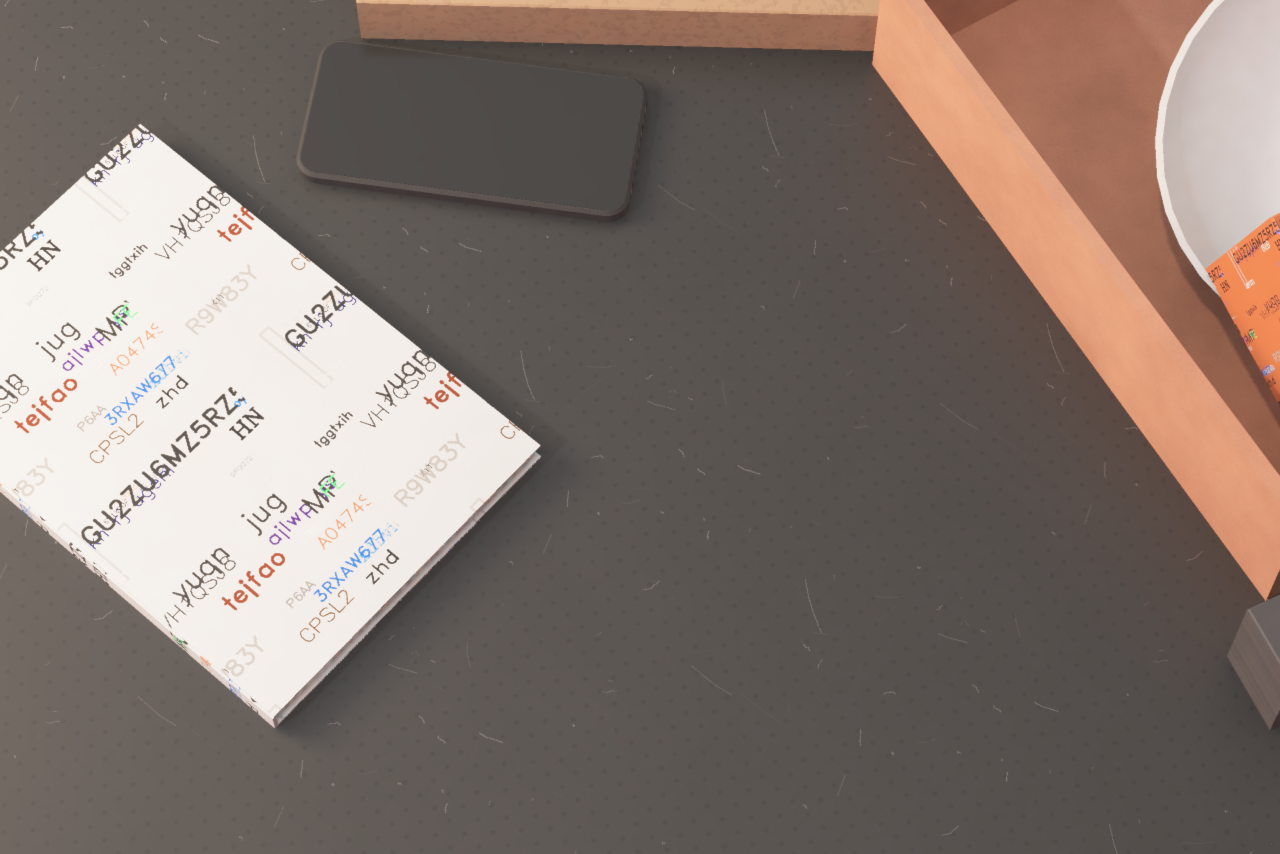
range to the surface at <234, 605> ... 1.36 meters
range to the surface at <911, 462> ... 1.40 meters
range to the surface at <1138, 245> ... 1.44 meters
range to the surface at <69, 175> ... 1.46 meters
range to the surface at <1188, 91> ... 1.39 meters
